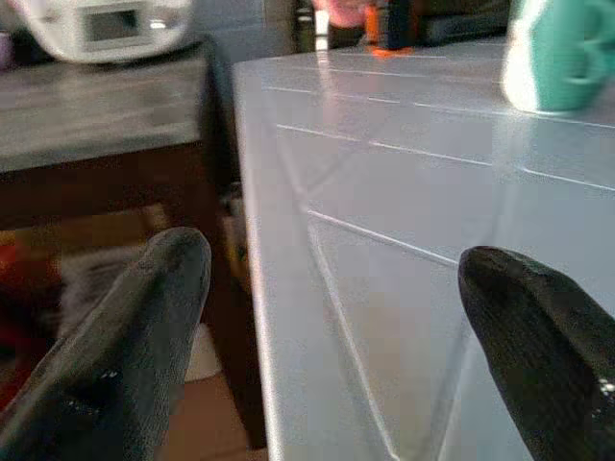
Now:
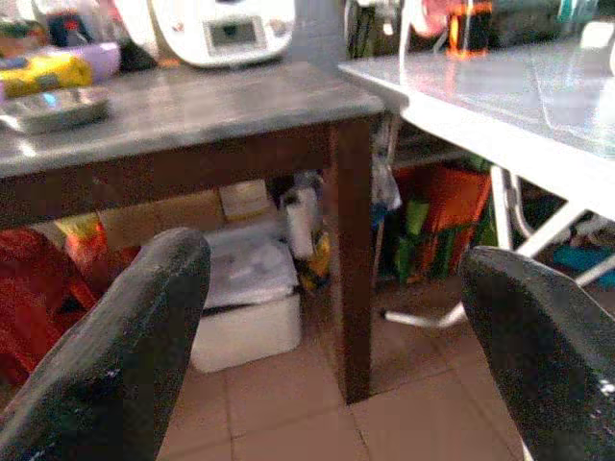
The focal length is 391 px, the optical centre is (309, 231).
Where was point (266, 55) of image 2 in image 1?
[152, 51]
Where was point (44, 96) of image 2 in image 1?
out of view
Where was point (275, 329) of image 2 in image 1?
hidden
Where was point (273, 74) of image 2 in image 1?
[144, 76]
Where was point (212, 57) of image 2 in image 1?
[89, 52]
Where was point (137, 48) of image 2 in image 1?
[32, 38]
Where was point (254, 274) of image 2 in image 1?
hidden
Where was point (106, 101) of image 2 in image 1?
out of view
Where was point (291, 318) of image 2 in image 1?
[204, 345]
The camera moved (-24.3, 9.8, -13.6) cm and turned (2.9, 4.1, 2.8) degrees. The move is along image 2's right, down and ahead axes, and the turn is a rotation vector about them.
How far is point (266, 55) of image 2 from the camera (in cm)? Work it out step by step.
In image 1: (152, 51)
Lens distortion: small
With the camera's turn undone = (152, 51) rotated by (-2.9, -4.1, -2.8) degrees = (114, 78)
Disparity in x = 114 - 266 = -152 px
Pixels from centre = 114 - 309 = -195 px
Depth = (focal length · move right - pixels from centre · move ahead) / disparity = (391 · (-24.3) - (-195) · (-13.6)) / (-152) = (-9501.3 - 2652) / (-152) = -12153.3 / (-152) = 80.0 cm
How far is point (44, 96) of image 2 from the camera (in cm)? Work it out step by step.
In image 1: out of view, so can't triangulate
Depth by eye ≈ 59.5 cm
